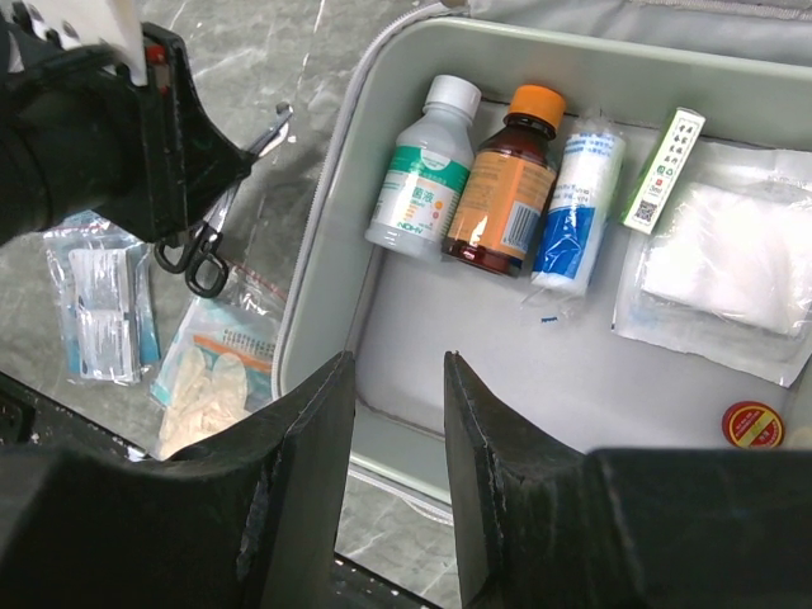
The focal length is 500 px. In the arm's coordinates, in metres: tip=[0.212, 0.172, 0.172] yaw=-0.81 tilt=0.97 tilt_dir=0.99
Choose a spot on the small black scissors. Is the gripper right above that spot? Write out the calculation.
Small black scissors: at (198, 254)
Spot straight below the gripper: (493, 347)
Gap right in the image ≈ -0.212 m
Gap up in the image ≈ 0.065 m
Image right, in the arm's axes = (cos(yaw), sin(yaw)) = (cos(-0.81), sin(-0.81)) = (0.689, -0.724)
Image up, in the arm's axes = (-sin(yaw), cos(yaw)) = (0.724, 0.689)
Move = gap right × image right + gap up × image up = -0.212 × (0.689, -0.724) + 0.065 × (0.724, 0.689) = (-0.099, 0.198) m
Goal = tip + move = (0.212, 0.172) + (-0.099, 0.198) = (0.113, 0.370) m
Length of the move = √((-0.099)² + 0.198²) = 0.221 m
Lined up (within 0.02 m)? 0.221 ≥ 0.02, so no
